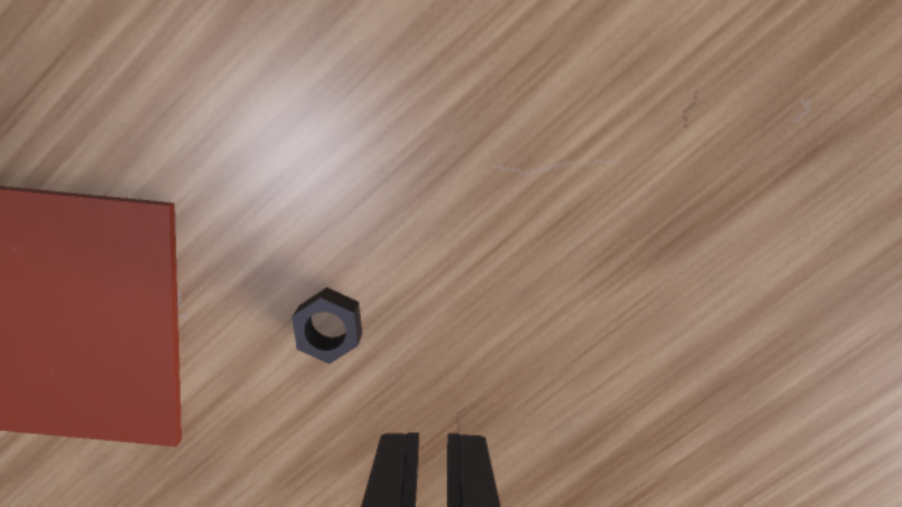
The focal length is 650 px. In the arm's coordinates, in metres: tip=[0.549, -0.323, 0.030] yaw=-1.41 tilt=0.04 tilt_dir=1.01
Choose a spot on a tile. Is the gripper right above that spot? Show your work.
Tile: pixel (89, 317)
Where the gripper would land: (438, 366)
Gap right in the image ≈ -0.074 m
Gap up in the image ≈ 0.010 m
Image right, in the arm's axes = (cos(yaw), sin(yaw)) = (cos(-1.41), sin(-1.41)) = (0.160, -0.987)
Image up, in the arm's axes = (-sin(yaw), cos(yaw)) = (0.987, 0.160)
Move = gap right × image right + gap up × image up = -0.074 × (0.160, -0.987) + 0.010 × (0.987, 0.160) = (-0.002, 0.075) m
Target = tip + move = (0.549, -0.323) + (-0.002, 0.075) = (0.547, -0.248) m
Distance to move = √((-0.002)² + 0.075²) = 0.075 m
Lined up (within 0.02 m)? 0.075 ≥ 0.02, so no
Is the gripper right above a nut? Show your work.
Nut: pixel (320, 341)
Where the gripper would land: (438, 366)
Gap right in the image ≈ -0.025 m
Gap up in the image ≈ 0.007 m
Image right, in the arm's axes = (cos(yaw), sin(yaw)) = (cos(-1.41), sin(-1.41)) = (0.160, -0.987)
Image up, in the arm's axes = (-sin(yaw), cos(yaw)) = (0.987, 0.160)
Move = gap right × image right + gap up × image up = -0.025 × (0.160, -0.987) + 0.007 × (0.987, 0.160) = (0.003, 0.026) m
Target = tip + move = (0.549, -0.323) + (0.003, 0.026) = (0.552, -0.297) m
Distance to move = √(0.003² + 0.026²) = 0.026 m
Lined up (within 0.02 m)? 0.026 ≥ 0.02, so no
